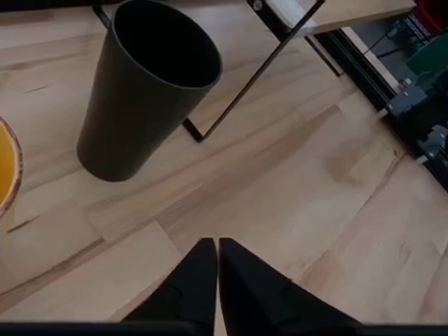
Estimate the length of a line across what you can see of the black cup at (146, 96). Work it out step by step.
Actual size ~ 6.6 cm
Edges: (95, 77), (189, 113)
Size in the image = sqrt((189 - 95)**2 + (113 - 77)**2) = 101 px
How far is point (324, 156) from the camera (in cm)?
47.6
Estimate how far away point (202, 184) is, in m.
0.347
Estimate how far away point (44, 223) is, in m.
0.255
